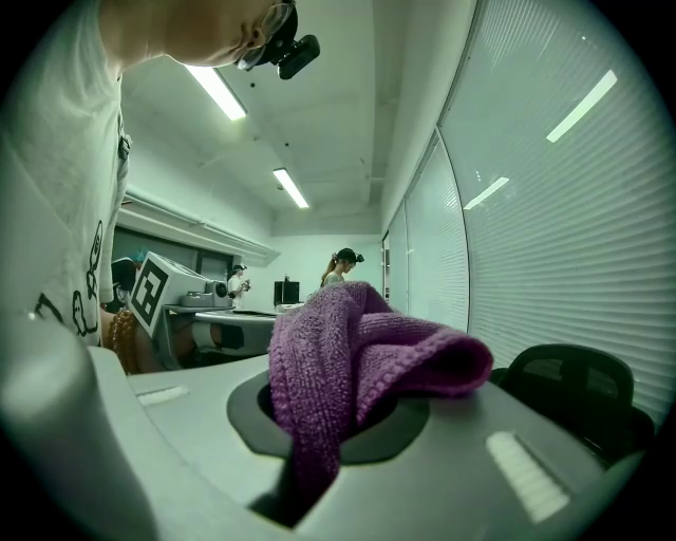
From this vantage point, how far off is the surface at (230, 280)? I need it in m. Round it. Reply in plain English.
The surface at (230, 280) appears at a camera distance of 2.9 meters.
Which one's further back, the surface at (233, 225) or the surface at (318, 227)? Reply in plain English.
Of the surface at (233, 225) and the surface at (318, 227), the more remote from the camera is the surface at (318, 227).
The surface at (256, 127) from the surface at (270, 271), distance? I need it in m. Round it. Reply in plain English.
The 3D distance between the surface at (256, 127) and the surface at (270, 271) comes to 3.7 meters.
